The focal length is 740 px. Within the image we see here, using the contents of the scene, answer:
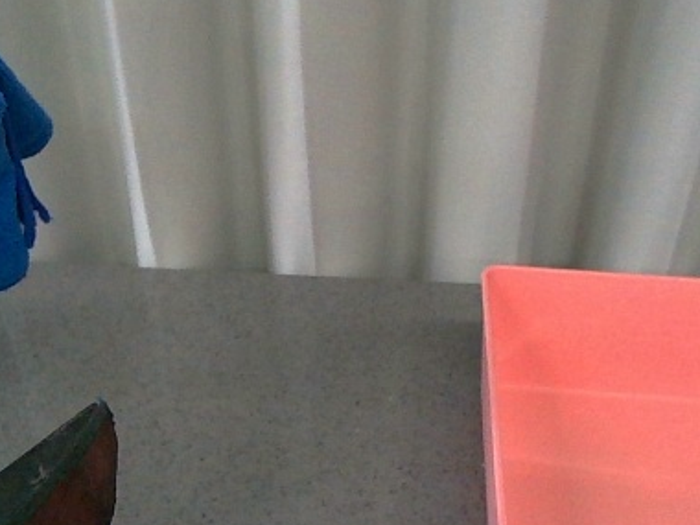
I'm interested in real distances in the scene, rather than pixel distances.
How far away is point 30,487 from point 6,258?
0.989ft

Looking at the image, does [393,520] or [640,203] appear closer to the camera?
[393,520]

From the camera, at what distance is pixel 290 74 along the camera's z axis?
24.81 inches

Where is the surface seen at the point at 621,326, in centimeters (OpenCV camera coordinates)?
(20.1, 4.8, 54.2)

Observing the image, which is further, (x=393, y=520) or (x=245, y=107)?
(x=245, y=107)

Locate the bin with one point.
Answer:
(662, 459)

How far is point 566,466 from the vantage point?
50.2 centimetres

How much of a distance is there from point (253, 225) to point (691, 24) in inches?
17.26

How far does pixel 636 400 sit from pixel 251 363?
0.308 metres

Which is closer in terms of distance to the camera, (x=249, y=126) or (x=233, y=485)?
(x=233, y=485)

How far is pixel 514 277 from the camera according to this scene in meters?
0.532

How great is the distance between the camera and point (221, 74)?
0.683 metres

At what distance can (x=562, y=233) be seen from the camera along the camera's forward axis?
0.716 m

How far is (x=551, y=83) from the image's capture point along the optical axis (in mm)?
622

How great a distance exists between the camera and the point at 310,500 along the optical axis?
483 mm

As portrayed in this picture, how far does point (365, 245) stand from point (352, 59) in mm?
189

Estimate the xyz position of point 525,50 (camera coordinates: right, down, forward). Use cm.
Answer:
(14.4, -17.4, 60.0)

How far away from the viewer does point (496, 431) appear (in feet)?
1.271
